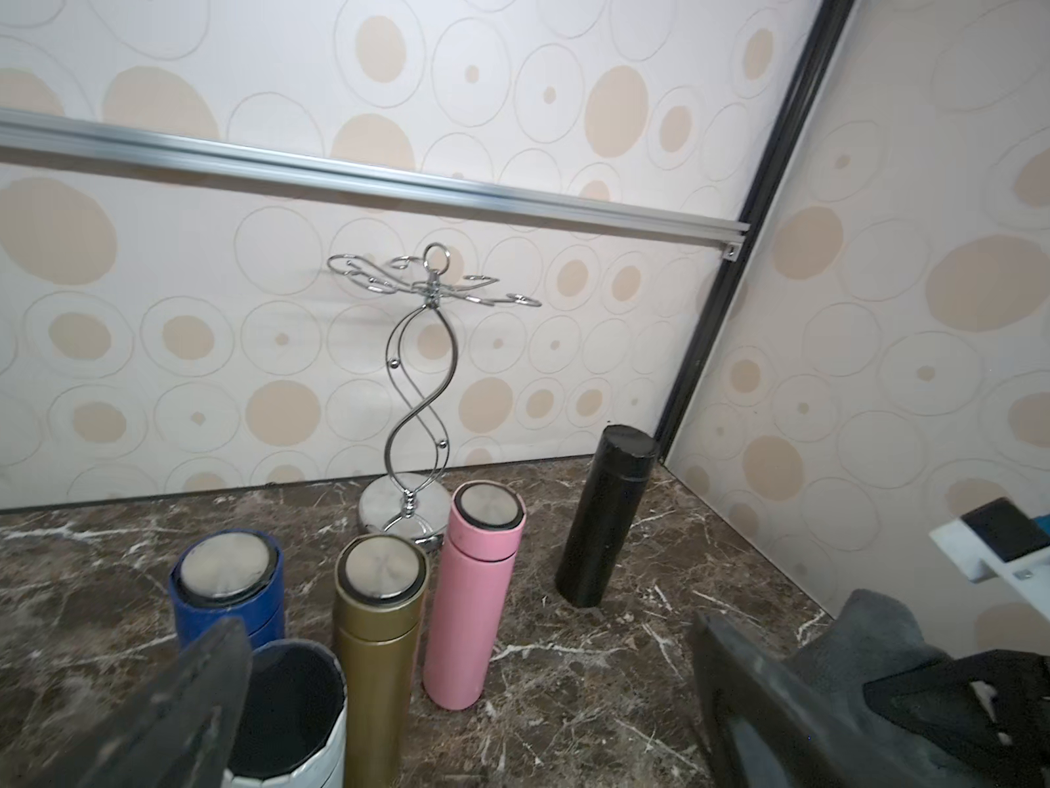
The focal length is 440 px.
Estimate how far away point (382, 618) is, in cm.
27.0
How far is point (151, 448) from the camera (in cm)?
61.0
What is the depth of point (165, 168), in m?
0.481
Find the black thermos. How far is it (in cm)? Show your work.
Position in the image: (610, 526)
Edge pixels: (576, 607), (634, 427)
Size in the image = √((634 − 576)² + (607 − 427)²) = 189 px
Actual size ≈ 23.0 cm
Distance = focal length × actual size ÷ size in the image = 440 × 23.0 ÷ 189 = 53.5 cm
